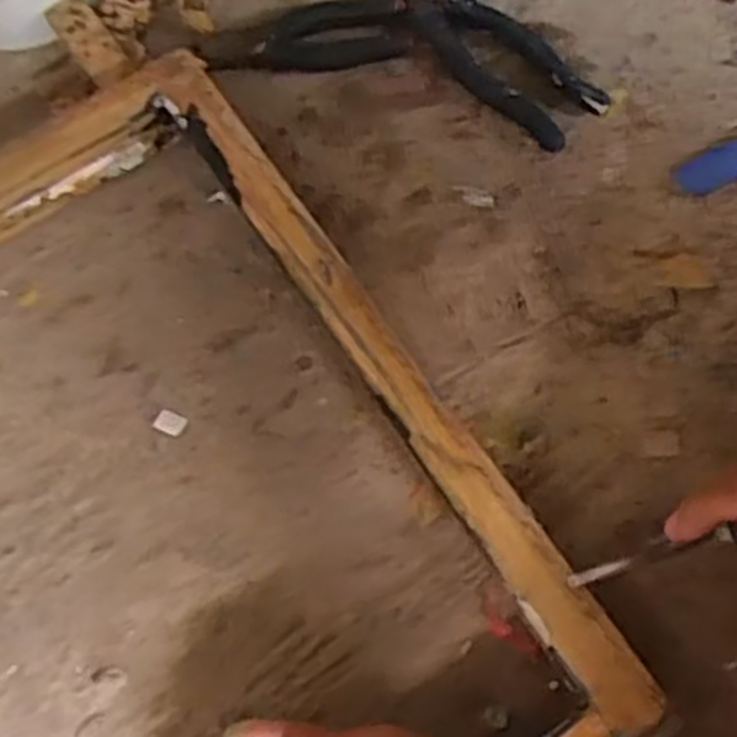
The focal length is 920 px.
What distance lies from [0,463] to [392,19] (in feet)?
1.17

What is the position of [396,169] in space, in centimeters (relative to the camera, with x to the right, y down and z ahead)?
(1.8, -12.3, 56.3)

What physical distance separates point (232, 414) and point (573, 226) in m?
0.23

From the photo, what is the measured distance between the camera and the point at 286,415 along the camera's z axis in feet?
1.71

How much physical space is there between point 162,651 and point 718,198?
0.40 meters

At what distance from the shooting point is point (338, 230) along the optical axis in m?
0.55

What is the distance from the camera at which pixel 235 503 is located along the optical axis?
0.51 metres

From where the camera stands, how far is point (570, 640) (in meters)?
0.43

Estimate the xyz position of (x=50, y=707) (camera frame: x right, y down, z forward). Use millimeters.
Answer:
(-157, 168, 474)

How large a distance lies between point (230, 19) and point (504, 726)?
0.46 m

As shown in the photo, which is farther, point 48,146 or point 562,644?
point 48,146

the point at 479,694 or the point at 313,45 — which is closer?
the point at 479,694

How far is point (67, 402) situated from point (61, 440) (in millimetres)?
22

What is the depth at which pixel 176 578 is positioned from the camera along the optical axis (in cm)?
49.3

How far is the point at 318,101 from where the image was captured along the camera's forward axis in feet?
1.91

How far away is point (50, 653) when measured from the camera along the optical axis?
19.07 inches

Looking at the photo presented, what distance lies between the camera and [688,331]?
511mm

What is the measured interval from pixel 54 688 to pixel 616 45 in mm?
494

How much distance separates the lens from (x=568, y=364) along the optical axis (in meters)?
0.52

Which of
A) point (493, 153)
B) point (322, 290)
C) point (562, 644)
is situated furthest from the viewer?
point (493, 153)

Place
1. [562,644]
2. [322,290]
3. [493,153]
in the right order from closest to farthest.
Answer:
[562,644] < [322,290] < [493,153]

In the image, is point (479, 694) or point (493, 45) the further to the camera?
point (493, 45)

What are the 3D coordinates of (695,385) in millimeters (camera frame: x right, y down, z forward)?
(181, 9, 501)
